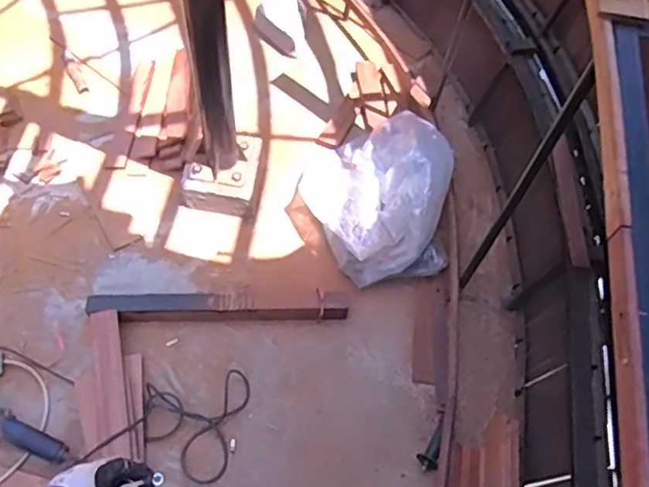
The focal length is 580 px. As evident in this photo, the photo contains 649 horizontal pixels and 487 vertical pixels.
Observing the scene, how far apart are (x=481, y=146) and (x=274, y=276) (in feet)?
2.429

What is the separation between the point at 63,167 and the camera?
1.630m

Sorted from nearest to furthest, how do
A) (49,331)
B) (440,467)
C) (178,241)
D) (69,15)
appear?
(440,467) < (49,331) < (178,241) < (69,15)

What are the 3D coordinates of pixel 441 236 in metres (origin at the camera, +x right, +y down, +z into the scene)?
(0.286, -0.016, 1.487)

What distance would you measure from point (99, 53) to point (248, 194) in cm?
80.5

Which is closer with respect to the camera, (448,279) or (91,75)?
(448,279)

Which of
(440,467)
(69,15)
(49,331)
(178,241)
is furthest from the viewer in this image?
(69,15)

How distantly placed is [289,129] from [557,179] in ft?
2.528

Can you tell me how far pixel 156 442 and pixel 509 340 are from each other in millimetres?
869

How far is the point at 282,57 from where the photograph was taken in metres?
1.892

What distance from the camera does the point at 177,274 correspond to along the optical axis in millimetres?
1495

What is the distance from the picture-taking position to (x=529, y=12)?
5.283 ft

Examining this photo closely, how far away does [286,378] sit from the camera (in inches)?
53.32

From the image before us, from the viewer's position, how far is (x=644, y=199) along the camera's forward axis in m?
0.666

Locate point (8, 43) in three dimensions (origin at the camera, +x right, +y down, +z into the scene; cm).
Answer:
(-104.6, -66.4, 187.4)

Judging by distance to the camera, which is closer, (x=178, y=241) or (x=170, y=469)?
(x=170, y=469)

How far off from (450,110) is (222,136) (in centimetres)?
76.5

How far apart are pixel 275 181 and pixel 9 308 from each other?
78.0cm

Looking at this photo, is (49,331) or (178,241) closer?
(49,331)

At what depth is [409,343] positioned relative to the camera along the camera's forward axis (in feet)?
4.719

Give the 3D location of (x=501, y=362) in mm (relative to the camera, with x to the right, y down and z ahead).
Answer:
(415, 284, 1419)

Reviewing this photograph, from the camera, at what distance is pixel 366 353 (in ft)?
4.627

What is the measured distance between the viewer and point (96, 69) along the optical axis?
1844mm
